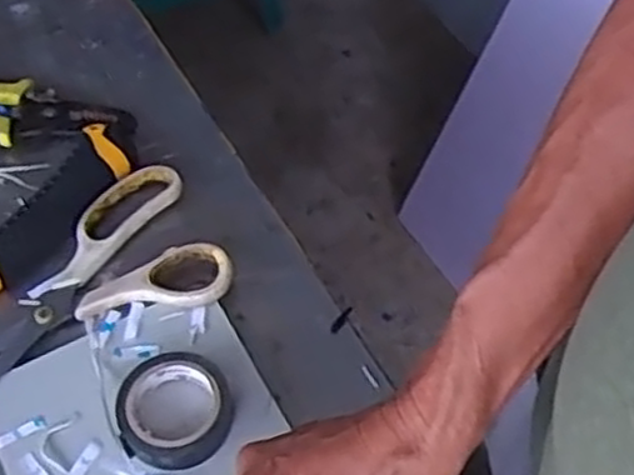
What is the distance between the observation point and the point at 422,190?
4.614 ft

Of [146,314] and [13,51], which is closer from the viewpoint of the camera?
[146,314]

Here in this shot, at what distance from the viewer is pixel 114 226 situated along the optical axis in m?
0.544

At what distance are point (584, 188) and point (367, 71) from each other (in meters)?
1.370

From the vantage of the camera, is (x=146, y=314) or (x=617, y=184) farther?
(x=146, y=314)

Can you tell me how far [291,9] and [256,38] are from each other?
97 millimetres

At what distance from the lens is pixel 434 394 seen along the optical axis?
1.193ft

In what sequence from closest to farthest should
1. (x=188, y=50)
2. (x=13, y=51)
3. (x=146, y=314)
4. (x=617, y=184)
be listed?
1. (x=617, y=184)
2. (x=146, y=314)
3. (x=13, y=51)
4. (x=188, y=50)

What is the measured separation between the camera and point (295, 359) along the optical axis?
1.650 feet

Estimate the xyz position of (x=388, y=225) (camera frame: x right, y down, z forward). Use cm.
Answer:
(11.8, -2.0, 148.4)

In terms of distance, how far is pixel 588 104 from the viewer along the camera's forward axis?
1.174 ft

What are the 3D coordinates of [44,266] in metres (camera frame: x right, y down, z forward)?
(-0.162, 0.017, 0.535)

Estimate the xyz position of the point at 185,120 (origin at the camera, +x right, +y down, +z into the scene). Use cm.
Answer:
(-8.9, -7.9, 60.7)

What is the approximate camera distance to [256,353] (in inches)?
19.77

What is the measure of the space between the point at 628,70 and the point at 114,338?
0.306 meters

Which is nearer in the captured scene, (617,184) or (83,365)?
(617,184)

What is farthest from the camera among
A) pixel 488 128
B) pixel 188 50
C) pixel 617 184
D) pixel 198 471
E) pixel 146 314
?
pixel 188 50

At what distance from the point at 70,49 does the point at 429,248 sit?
0.871 meters

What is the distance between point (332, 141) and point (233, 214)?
1.057 m

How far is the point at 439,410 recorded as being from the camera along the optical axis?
1.181ft

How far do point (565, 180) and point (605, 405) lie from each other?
0.367 ft

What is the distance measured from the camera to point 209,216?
0.556 meters

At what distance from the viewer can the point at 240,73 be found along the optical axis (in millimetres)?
1684
